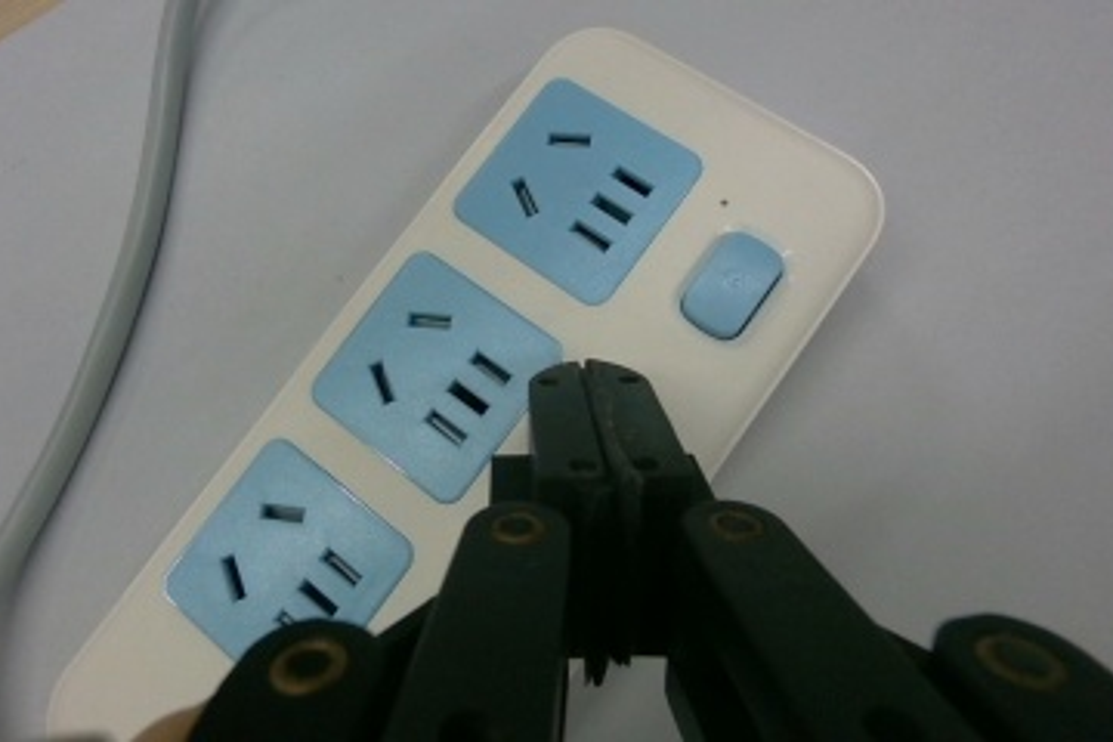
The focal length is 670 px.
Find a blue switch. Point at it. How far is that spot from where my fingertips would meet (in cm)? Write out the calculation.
Where the fingertips would meet: at (585, 416), depth ≈ 11.4 cm
Blue switch: at (734, 276), depth ≈ 11.4 cm
Ahead = object depth - fingertip depth = 11.4 - 11.4 = 0.0 cm
Right of the fingertips ≈ 2.5 cm
Down from the fingertips ≈ -2.4 cm
Total distance = √(ahead² + right² + down²) = √(0.0² + 2.5² + (-2.4)²) = 3.5 cm
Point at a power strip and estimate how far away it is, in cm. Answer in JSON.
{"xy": [644, 230], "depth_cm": 11.8}
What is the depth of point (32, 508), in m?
0.150
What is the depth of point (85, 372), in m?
0.156
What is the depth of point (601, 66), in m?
0.127
